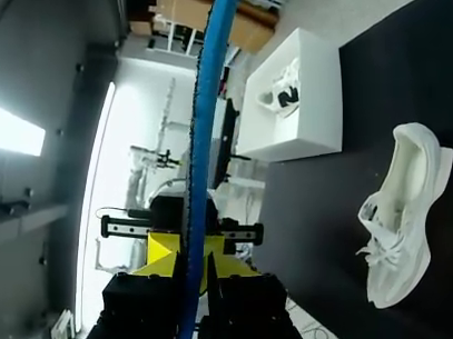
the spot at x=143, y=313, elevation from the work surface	0.409m
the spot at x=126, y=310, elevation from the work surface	0.415m
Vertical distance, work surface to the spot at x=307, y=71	0.121m
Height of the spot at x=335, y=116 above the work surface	0.029m
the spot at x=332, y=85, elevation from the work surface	0.037m
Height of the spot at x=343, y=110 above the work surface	0.000m
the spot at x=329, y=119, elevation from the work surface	0.048m
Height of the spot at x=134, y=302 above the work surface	0.413m
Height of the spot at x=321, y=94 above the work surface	0.077m
